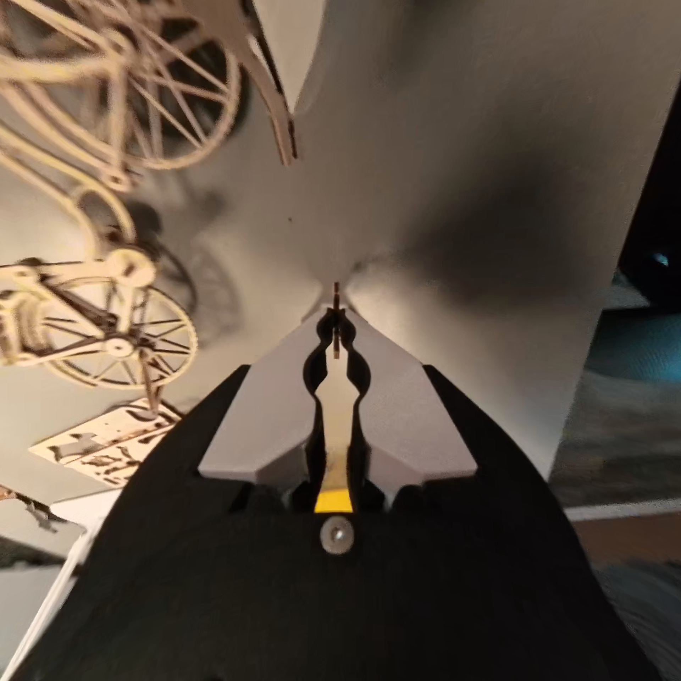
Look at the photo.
the flat cut sheet at (106,439) camera distance: 252 millimetres
range to point (179,78): 102 millimetres
point (665,79) or point (624,616) nearer camera: point (665,79)
distance camera to point (256,413): 78 millimetres
